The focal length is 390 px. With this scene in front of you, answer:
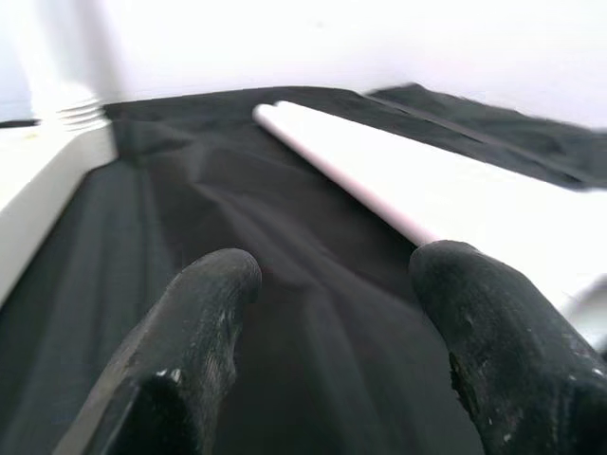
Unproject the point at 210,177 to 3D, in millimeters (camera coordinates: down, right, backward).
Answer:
(-35, -73, -300)

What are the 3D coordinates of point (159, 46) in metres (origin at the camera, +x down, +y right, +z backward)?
(-0.176, -0.144, -0.382)

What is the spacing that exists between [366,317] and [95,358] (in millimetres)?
119

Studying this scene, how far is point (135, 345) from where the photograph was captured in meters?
0.061

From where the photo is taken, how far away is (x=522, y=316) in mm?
64

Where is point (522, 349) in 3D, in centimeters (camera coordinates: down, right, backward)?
(2.0, 3.5, -6.0)

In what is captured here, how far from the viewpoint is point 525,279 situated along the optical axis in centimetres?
7.3

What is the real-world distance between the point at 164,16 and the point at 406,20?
0.275 meters

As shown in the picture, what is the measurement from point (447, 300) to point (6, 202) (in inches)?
9.45

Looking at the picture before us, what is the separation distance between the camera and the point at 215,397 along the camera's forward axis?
6.9 cm

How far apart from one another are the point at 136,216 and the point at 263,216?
0.091m

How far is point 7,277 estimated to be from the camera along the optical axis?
202 millimetres

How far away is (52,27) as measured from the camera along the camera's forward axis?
1.130ft

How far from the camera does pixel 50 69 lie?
35.5 cm

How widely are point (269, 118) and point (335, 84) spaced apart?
0.427 ft

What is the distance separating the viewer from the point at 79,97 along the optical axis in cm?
35.8

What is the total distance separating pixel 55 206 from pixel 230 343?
25.0 centimetres

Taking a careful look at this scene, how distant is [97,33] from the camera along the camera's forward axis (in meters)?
0.359

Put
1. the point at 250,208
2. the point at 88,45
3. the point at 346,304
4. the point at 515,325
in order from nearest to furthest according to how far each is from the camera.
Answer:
1. the point at 515,325
2. the point at 346,304
3. the point at 250,208
4. the point at 88,45

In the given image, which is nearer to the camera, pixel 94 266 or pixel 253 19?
pixel 94 266

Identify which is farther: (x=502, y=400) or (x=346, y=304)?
(x=346, y=304)

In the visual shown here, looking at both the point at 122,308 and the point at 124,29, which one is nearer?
the point at 122,308

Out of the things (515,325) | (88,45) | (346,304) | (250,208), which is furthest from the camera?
(88,45)
